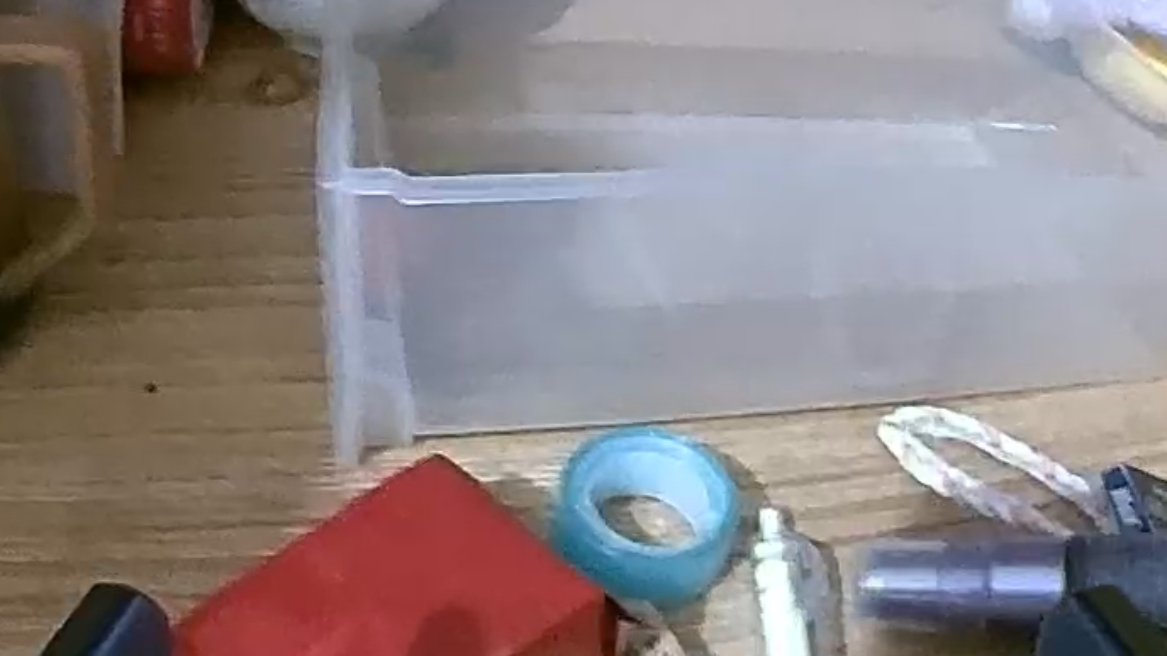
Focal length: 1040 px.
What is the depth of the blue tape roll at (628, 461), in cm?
21.6
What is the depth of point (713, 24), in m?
0.356
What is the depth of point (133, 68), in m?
0.334
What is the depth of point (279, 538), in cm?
21.6
